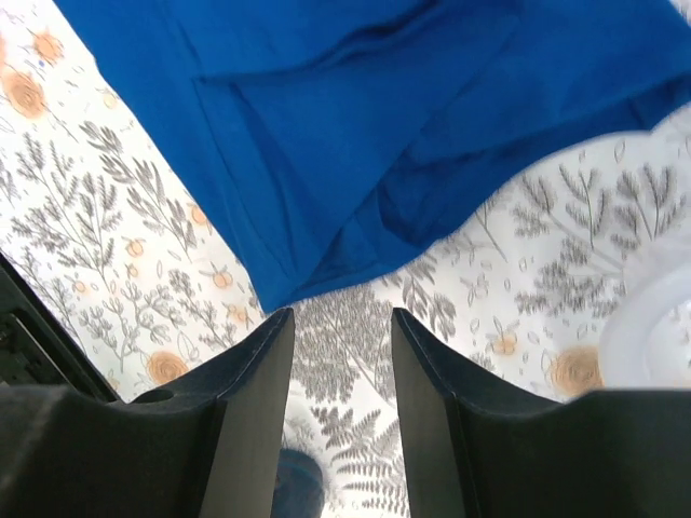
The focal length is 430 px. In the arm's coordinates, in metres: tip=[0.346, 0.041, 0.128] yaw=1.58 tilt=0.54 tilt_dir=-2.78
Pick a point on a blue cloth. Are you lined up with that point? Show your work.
Blue cloth: at (337, 132)
Spot straight below the gripper: (379, 235)
Offset right in the picture ≈ -0.025 m
Offset up in the picture ≈ 0.056 m
Picture right, in the arm's axes = (cos(yaw), sin(yaw)) = (cos(1.58), sin(1.58)) = (-0.009, 1.000)
Picture up, in the arm's axes = (-sin(yaw), cos(yaw)) = (-1.000, -0.009)
Move = offset right * picture right + offset up * picture up = -0.025 * (-0.009, 1.000) + 0.056 * (-1.000, -0.009) = (-0.056, -0.026) m
New position = tip + move = (0.346, 0.041) + (-0.056, -0.026) = (0.290, 0.015) m
Distance to move = sqrt((-0.056)^2 + (-0.026)^2) = 0.062 m
Lined up (within 0.02 m)? 0.062 >= 0.02, so no
